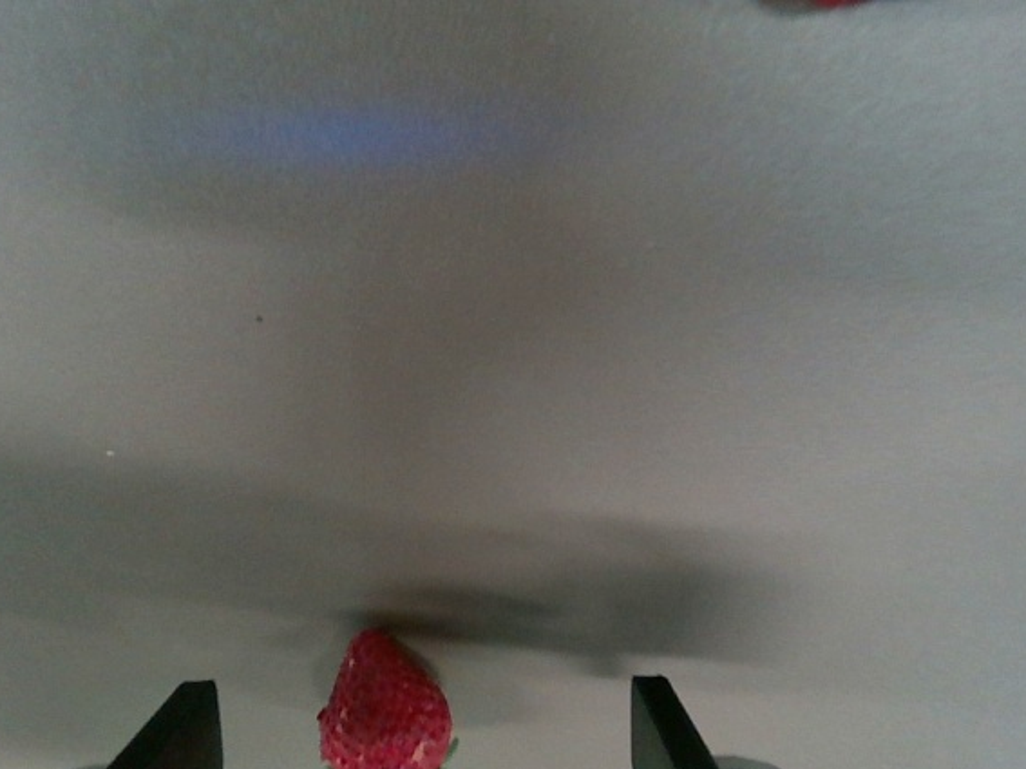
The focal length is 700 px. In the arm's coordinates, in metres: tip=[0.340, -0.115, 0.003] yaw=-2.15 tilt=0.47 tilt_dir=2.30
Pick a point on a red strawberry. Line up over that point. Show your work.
Red strawberry: pixel (386, 722)
Going straight down, the gripper lands at: (427, 689)
Error right in the image ≈ -0.008 m
Error up in the image ≈ -0.004 m
Image right, in the arm's axes = (cos(yaw), sin(yaw)) = (cos(-2.15), sin(-2.15)) = (-0.547, -0.837)
Image up, in the arm's axes = (-sin(yaw), cos(yaw)) = (0.837, -0.547)
Move = error right × image right + error up × image up = -0.008 × (-0.547, -0.837) + (-0.004) × (0.837, -0.547) = (0.001, 0.009) m
New position = tip + move = (0.340, -0.115) + (0.001, 0.009) = (0.341, -0.106) m
Distance to move = √(0.001² + 0.009²) = 0.009 m
Lined up before the move (within 0.02 m)? 0.009 < 0.02, so yes
